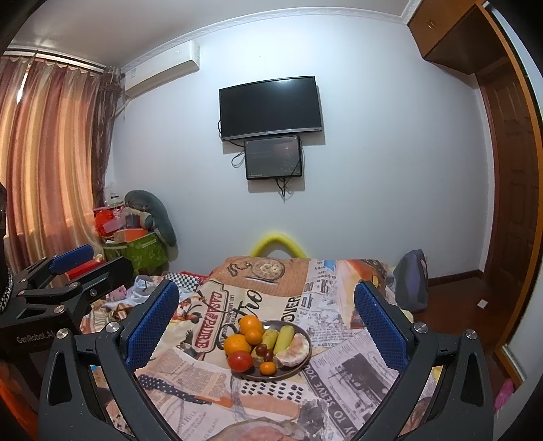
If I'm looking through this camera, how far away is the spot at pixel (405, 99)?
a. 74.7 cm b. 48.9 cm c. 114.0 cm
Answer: c. 114.0 cm
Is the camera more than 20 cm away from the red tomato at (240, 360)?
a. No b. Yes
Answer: b. Yes
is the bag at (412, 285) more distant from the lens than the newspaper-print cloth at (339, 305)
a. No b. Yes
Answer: b. Yes
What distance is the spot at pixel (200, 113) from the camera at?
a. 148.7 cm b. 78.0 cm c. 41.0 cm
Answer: a. 148.7 cm
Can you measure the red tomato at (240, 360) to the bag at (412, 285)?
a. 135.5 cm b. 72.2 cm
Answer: a. 135.5 cm
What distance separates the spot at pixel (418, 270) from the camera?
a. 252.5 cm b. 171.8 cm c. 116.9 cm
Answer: c. 116.9 cm
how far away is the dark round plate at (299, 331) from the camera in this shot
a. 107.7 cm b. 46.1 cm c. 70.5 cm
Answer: b. 46.1 cm
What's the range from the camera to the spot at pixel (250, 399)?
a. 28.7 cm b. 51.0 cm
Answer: a. 28.7 cm
